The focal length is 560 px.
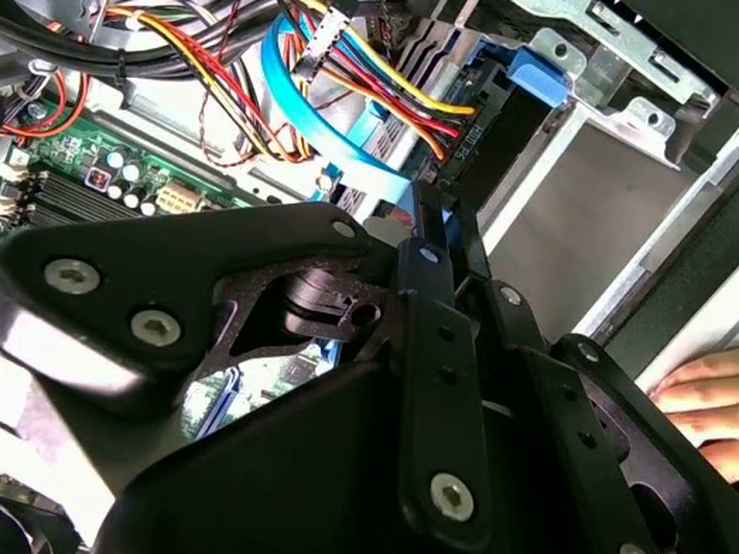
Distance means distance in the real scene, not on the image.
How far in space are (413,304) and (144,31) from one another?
8.64 inches

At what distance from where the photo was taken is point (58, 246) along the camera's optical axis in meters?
0.075

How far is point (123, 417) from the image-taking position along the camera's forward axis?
71 mm

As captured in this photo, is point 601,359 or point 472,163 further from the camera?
point 472,163

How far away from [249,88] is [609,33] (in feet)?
0.581

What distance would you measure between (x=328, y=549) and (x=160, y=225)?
0.177 feet

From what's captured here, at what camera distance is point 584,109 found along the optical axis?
0.161m

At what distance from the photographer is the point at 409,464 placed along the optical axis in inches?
2.62

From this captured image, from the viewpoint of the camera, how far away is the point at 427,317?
9.6cm

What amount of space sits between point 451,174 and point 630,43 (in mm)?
57

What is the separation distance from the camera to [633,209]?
0.683ft

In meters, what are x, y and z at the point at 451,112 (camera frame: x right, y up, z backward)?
(0.023, 0.046, -0.154)

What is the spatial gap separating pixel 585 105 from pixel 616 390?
90 millimetres

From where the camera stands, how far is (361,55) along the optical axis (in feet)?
0.485

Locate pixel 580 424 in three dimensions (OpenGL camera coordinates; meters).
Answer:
(0.033, -0.023, -0.087)

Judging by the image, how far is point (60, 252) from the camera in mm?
74

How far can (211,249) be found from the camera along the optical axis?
89 mm

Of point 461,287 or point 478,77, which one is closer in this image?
point 461,287

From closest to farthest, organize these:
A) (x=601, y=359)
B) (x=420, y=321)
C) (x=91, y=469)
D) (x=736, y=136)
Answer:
(x=91, y=469)
(x=420, y=321)
(x=601, y=359)
(x=736, y=136)

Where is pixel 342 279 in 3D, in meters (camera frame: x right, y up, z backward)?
(-0.005, 0.000, -0.109)

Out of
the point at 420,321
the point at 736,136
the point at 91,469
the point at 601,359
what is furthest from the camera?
the point at 736,136

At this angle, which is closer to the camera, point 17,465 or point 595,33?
point 17,465

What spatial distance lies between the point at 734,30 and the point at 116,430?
0.161m
